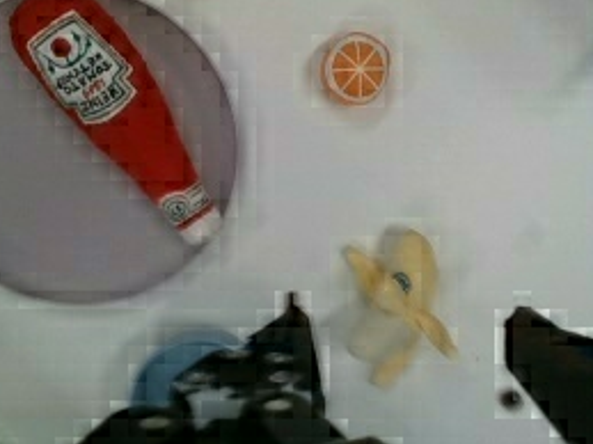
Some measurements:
Which is further into the scene, point (62, 138) or point (280, 387)?
1. point (280, 387) 2. point (62, 138)
2
What distance is the partly peeled toy banana @ (399, 305) from the camera at?
1. 106 centimetres 2. 58 centimetres 3. 31 centimetres 4. 197 centimetres
2
What distance is point (575, 362) from the camera at?
1. 21 centimetres 2. 15 centimetres
2
How far is point (314, 300) from where the picture was taken?
1. 203 centimetres 2. 57 centimetres 3. 108 centimetres
2
Give me the direct distance from the partly peeled toy banana @ (399, 305) to point (346, 49).
1. 21 centimetres 2. 37 centimetres 3. 12 centimetres
1
depth of point (195, 252)
1. 142 centimetres 2. 56 centimetres 3. 90 centimetres 4. 36 centimetres
2
Point (163, 234): more than 36 centimetres from the lens or not?
1. Yes 2. No
1
